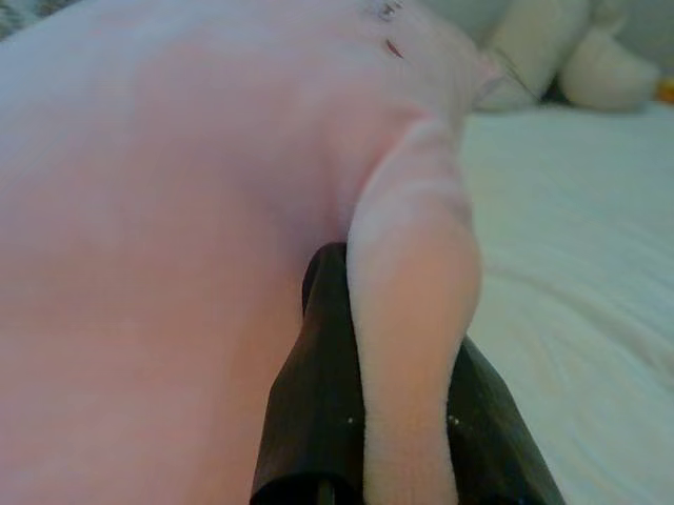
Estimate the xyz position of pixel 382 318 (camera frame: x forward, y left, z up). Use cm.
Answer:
(6.2, -0.7, -1.0)

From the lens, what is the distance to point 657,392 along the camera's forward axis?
12.39 inches

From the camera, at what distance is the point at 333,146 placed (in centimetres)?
10.6

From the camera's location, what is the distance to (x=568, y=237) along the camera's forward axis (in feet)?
1.69

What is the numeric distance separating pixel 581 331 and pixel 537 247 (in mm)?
144

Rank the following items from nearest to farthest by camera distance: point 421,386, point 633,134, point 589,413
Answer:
point 421,386, point 589,413, point 633,134

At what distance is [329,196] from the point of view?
0.341 feet

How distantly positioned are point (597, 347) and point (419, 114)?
0.34 metres

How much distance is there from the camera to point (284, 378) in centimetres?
6.3

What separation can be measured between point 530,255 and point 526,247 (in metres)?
0.02

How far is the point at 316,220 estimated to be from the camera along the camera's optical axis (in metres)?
0.10

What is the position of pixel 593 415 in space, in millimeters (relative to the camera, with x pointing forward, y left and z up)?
(299, -180, -115)

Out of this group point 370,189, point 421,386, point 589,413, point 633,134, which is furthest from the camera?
point 633,134

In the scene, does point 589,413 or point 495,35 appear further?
point 495,35

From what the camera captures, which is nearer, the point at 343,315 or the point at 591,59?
the point at 343,315

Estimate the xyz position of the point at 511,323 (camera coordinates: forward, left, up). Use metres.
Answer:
(0.381, -0.156, -0.065)

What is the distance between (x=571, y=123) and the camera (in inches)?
36.26

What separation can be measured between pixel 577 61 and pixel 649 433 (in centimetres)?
96.7

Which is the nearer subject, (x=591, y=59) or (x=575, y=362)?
(x=575, y=362)

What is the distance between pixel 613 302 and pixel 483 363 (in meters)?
0.42

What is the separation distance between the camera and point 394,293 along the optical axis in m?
0.06

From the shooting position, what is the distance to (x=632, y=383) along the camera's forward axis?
1.059 ft
